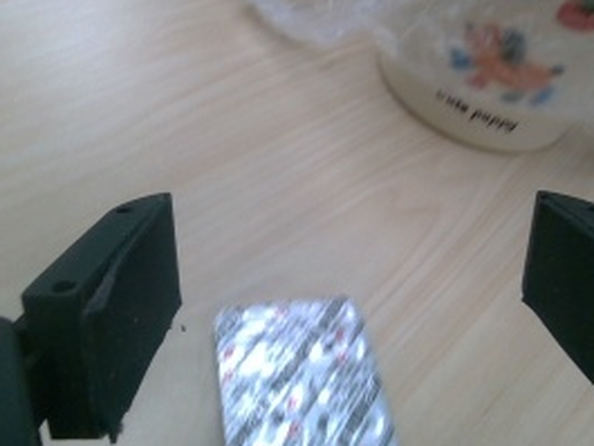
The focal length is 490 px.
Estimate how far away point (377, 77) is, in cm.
30.3
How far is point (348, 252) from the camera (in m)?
0.220
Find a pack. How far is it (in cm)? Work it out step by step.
Location: (305, 382)
Edges: (221, 390), (377, 376)
Apparent size = √((377 - 221)² + (390 - 376)²) = 157 px
Physical size ≈ 5.7 cm
Depth = focal length × physical size / apparent size = 490 × 5.7 / 157 = 17.8 cm
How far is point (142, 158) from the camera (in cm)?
22.8
